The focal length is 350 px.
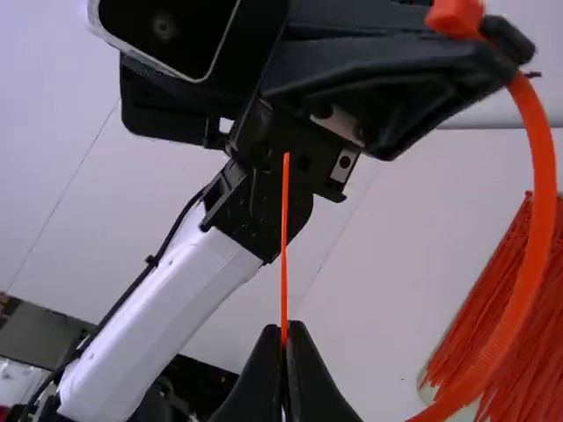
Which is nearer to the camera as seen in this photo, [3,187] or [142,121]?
[142,121]

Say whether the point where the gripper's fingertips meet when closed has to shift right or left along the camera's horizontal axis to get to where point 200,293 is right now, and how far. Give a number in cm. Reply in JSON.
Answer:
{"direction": "left", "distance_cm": 5.8}

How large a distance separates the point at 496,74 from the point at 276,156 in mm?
84

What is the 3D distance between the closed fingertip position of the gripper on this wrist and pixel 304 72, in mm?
83

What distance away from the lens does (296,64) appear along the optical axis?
115 millimetres

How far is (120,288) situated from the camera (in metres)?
0.74

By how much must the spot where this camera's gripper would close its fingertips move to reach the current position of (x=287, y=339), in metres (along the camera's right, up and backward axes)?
(0.000, 0.006, 0.014)

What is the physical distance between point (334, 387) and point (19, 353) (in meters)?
1.71

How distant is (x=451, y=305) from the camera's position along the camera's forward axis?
56.3cm

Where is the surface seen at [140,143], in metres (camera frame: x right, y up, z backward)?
(-0.289, 0.145, -0.697)

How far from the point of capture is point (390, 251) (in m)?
0.74

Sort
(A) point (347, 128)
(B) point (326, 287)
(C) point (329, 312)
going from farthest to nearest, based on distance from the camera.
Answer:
(B) point (326, 287)
(C) point (329, 312)
(A) point (347, 128)

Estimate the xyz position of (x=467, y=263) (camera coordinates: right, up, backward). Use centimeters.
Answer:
(31.1, -8.1, -57.7)

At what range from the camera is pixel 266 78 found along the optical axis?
0.13 m

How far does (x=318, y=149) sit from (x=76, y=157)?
66.9 cm

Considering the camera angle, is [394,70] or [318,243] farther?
[318,243]

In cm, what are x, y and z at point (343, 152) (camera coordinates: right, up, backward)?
(2.9, 2.9, -16.3)

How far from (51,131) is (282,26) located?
0.69m

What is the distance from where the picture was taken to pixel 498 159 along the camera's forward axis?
627 millimetres

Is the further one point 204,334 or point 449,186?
point 204,334

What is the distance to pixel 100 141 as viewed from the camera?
2.221 ft

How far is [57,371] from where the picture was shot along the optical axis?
0.934 ft

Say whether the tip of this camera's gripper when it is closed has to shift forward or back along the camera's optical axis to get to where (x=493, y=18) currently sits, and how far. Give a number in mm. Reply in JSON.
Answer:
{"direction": "back", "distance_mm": 22}

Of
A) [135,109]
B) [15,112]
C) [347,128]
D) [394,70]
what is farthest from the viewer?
[15,112]

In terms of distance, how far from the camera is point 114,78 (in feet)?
2.19

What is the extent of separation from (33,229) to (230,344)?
0.51 m

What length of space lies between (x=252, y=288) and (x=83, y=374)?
61.9cm
